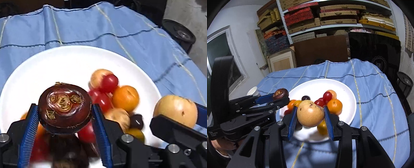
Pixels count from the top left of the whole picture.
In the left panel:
> Any idea how far the white plate at x=75, y=59 is from the dark mangosteen at x=65, y=111? Roughly is fine.
212 mm
> The white plate at x=75, y=59 — depth? Roughly is fine.
306 mm
> Which one is more distant from the lens: the dark mangosteen at x=65, y=111 or the spot at x=15, y=151?
the dark mangosteen at x=65, y=111
